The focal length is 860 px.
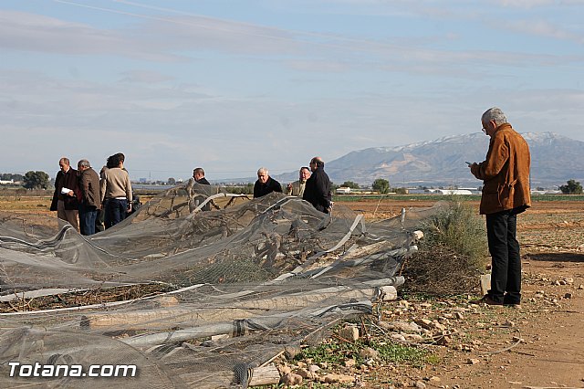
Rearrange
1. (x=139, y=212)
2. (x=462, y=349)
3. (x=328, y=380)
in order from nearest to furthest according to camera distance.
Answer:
(x=328, y=380), (x=462, y=349), (x=139, y=212)

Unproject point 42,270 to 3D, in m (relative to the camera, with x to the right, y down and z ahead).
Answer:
(-2.51, 0.77, 8.63)

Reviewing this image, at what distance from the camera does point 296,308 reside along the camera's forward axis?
24.6 ft

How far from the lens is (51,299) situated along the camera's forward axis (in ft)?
26.5

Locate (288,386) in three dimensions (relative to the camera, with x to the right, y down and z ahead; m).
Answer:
(-0.02, 1.32, 5.89)

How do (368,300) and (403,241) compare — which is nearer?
(368,300)

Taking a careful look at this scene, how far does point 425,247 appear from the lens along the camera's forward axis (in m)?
10.7

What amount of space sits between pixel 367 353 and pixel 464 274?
3.92 metres

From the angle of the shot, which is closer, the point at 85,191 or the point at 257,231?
the point at 257,231

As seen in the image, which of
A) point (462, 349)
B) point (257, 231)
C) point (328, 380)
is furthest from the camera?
point (257, 231)

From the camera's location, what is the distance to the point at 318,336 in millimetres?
6977

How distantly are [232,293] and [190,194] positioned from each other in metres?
5.87

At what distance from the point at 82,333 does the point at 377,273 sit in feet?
16.3

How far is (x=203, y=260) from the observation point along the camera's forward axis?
29.6 feet

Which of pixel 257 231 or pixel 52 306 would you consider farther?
pixel 257 231

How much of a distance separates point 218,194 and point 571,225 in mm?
21069

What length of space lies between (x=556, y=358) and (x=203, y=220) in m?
6.00

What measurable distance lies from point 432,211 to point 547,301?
2.48m

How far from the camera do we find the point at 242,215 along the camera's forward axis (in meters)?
11.9

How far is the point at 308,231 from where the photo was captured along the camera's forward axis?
10.6m

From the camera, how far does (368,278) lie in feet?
30.2

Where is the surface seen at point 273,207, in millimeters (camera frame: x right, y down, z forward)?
(-242, 171, 11117)

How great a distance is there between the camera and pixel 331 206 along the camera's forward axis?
13062 millimetres
